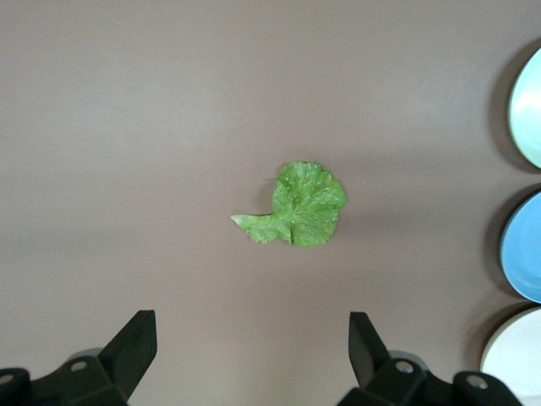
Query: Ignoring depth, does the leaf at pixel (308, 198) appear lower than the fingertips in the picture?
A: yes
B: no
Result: B
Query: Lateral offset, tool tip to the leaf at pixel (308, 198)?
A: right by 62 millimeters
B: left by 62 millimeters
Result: A
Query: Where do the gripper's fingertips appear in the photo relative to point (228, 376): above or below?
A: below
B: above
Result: B
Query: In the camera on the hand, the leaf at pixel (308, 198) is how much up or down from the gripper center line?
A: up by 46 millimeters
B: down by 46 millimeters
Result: A
